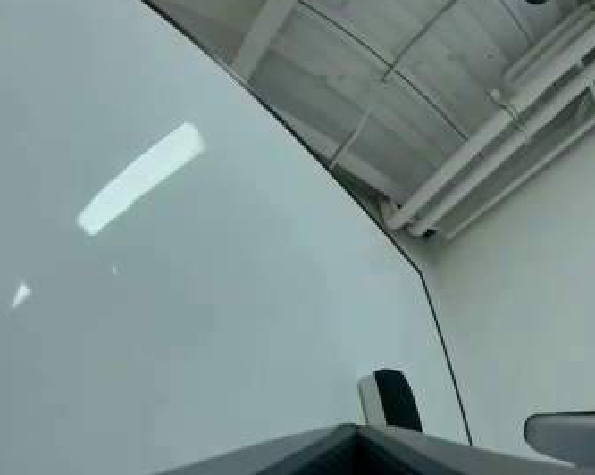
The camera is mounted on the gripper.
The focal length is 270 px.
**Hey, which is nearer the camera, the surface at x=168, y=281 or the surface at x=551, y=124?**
The surface at x=168, y=281

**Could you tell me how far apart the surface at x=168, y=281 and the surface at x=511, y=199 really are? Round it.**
201 cm

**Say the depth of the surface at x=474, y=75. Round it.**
137 cm

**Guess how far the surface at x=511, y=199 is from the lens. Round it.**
148 cm

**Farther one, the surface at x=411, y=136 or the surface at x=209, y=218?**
The surface at x=411, y=136

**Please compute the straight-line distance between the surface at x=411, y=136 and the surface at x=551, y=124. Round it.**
96 cm

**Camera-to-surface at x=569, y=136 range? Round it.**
115 cm

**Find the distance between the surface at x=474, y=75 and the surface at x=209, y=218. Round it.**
187 cm

